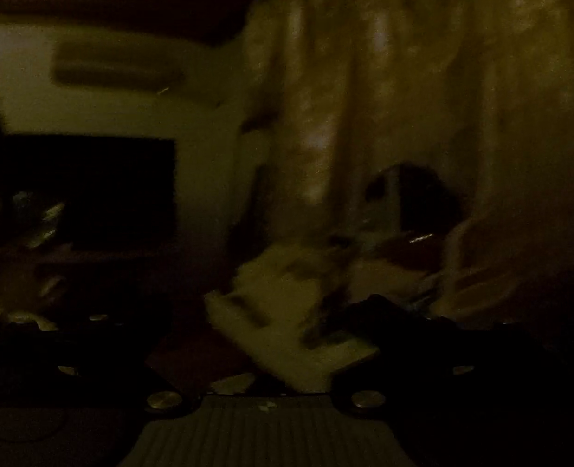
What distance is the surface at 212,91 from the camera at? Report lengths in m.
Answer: 2.656 m from the camera.
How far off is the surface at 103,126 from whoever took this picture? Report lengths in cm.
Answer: The camera is 214.4 cm from the surface at 103,126.
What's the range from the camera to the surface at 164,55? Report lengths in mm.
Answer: Maybe 2427 mm.
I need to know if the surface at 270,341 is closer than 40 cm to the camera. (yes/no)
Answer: no
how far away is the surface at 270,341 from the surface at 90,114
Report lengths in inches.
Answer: Approximately 84.9 in.
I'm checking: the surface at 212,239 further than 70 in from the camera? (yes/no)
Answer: yes
